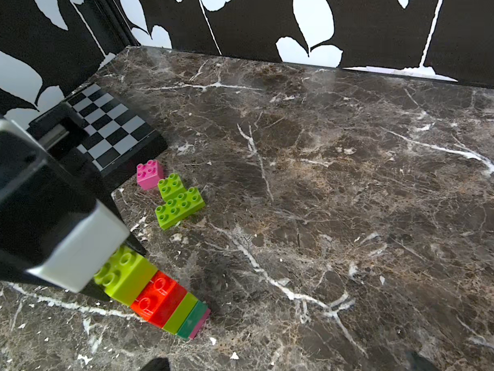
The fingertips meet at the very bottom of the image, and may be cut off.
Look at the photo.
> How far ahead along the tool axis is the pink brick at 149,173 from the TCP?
I'd say 31.7 cm.
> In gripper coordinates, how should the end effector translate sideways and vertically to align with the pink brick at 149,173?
To center the pink brick at 149,173 on the tool axis, the gripper moves 20.3 cm left and 4.4 cm down.
